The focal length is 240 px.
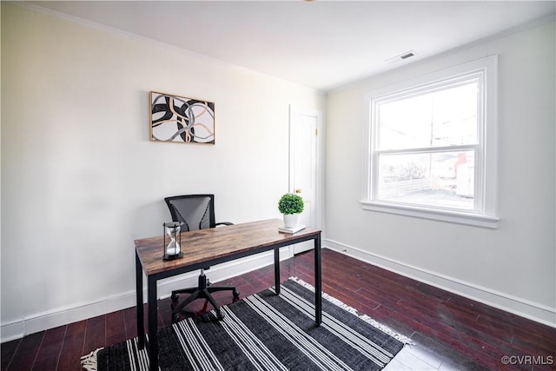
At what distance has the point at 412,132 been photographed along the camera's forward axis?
296 cm

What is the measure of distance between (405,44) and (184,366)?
3311 millimetres

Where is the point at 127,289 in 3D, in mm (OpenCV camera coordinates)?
(-1425, 986, 2256)

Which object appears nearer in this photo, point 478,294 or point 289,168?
point 478,294

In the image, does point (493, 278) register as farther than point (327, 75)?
No

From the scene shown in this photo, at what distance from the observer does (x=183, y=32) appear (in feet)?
7.16

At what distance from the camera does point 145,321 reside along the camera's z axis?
2016mm

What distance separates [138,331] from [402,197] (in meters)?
3.07

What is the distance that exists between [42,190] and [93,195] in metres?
0.32

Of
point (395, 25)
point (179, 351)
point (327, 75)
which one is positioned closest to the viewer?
point (179, 351)

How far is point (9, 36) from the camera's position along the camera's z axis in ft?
5.82

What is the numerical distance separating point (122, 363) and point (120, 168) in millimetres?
1522

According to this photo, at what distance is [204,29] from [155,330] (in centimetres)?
233

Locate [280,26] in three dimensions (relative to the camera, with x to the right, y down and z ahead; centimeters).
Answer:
(2, -139, 209)

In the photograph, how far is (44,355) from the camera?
1651mm

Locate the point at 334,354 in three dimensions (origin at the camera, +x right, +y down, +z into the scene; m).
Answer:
(0.39, 1.18, 1.66)

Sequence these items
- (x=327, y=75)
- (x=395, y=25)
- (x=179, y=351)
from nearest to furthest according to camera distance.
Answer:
(x=179, y=351) → (x=395, y=25) → (x=327, y=75)

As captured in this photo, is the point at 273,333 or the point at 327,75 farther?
the point at 327,75

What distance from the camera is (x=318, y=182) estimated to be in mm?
3852

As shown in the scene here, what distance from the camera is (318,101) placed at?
3795 millimetres

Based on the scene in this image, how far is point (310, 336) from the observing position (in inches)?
72.3

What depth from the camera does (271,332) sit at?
1887 mm

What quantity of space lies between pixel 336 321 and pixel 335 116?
2874mm
